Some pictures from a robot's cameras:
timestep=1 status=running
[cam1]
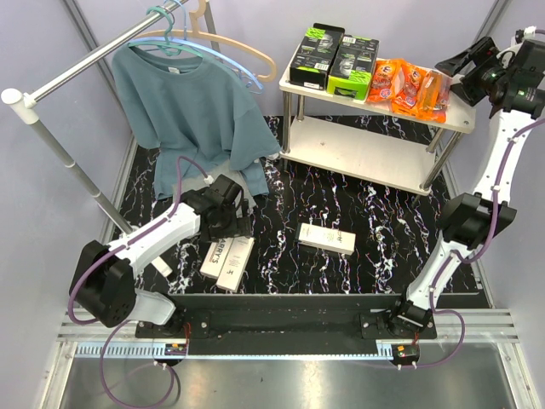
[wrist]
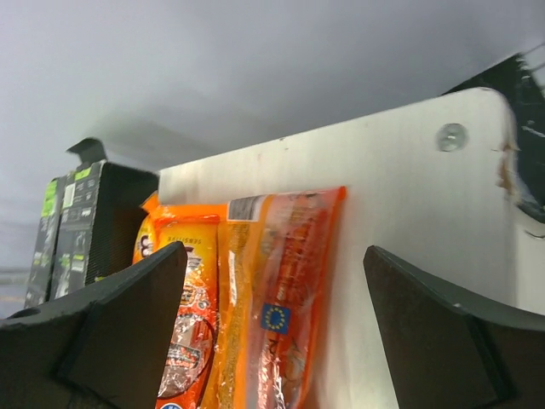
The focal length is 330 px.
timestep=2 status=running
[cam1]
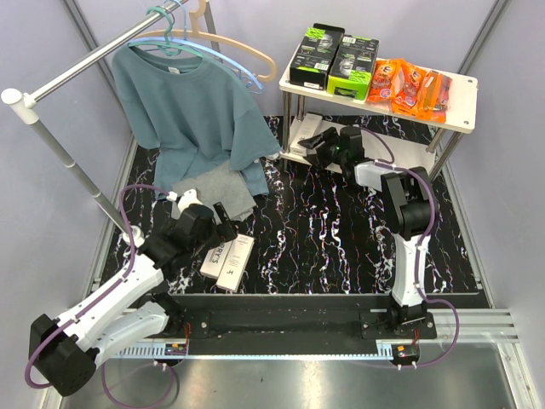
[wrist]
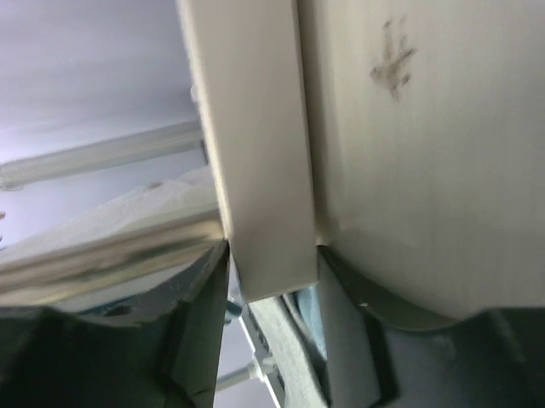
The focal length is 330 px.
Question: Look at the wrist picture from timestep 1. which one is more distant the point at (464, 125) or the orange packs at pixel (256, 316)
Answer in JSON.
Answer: {"value": "orange packs at pixel (256, 316)"}

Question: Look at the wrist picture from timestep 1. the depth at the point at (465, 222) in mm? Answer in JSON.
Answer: {"value_mm": 127}

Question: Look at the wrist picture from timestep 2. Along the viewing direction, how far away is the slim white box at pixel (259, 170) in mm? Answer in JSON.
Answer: {"value_mm": 119}

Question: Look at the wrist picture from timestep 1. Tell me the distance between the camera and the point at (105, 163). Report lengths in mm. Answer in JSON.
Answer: {"value_mm": 282}

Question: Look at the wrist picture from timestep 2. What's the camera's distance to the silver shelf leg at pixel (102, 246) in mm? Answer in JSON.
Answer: {"value_mm": 165}

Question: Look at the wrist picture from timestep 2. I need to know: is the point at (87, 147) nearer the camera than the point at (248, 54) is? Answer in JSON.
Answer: {"value": false}

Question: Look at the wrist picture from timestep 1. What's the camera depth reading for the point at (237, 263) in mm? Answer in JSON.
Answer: {"value_mm": 184}

